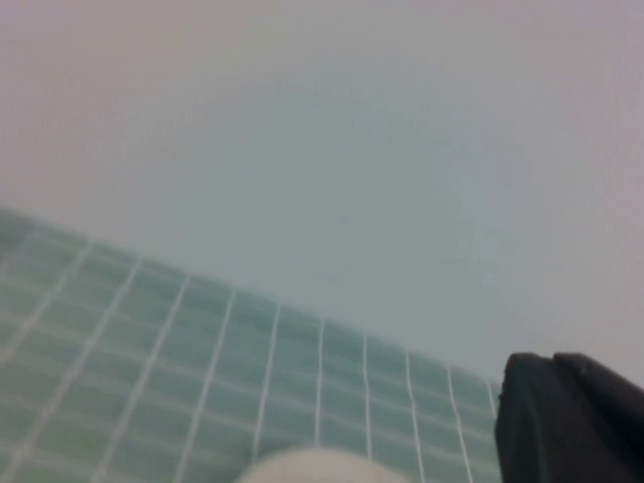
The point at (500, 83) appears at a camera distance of 481 millimetres.
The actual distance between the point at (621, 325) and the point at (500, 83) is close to 289 millimetres.
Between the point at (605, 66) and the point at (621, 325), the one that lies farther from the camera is the point at (621, 325).
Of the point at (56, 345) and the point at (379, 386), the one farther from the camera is the point at (379, 386).
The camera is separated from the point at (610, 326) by 611 millimetres.
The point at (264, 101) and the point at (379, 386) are 266 millimetres apart.
